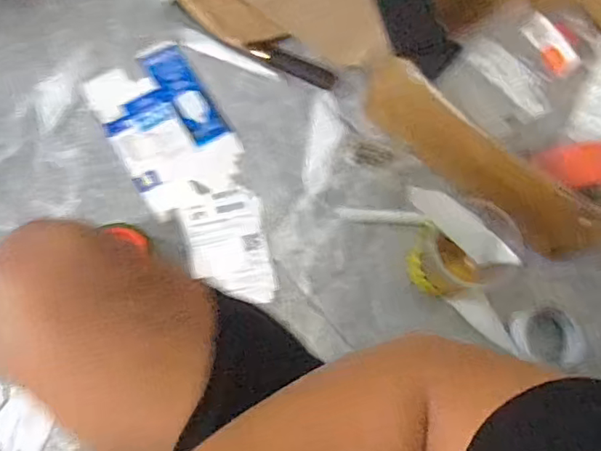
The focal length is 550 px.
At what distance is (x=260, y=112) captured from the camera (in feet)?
2.703

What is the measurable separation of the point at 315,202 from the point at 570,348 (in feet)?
1.314

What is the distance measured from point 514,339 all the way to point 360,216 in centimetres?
26.8

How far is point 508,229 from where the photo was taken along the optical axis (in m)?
0.710

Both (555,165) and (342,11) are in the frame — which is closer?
(555,165)

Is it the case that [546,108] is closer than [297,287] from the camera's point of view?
No

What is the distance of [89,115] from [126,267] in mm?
555

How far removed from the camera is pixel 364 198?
805 mm

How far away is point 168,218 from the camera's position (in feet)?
2.510

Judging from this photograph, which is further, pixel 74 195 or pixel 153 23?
pixel 153 23

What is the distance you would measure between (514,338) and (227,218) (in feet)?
1.403

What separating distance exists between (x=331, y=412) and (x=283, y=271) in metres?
0.506

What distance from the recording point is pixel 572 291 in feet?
2.545

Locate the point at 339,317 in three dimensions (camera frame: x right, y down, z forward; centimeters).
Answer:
(5.1, 12.6, 75.5)

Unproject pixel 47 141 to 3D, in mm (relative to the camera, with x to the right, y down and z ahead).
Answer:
(-372, -123, 790)

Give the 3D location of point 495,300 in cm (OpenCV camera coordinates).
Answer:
(26.7, 10.4, 77.1)

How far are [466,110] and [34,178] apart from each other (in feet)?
2.104

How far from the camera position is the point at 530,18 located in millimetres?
859

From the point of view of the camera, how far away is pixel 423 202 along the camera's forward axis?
26.20 inches

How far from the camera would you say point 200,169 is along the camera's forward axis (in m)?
0.795

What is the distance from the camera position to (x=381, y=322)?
2.496 ft
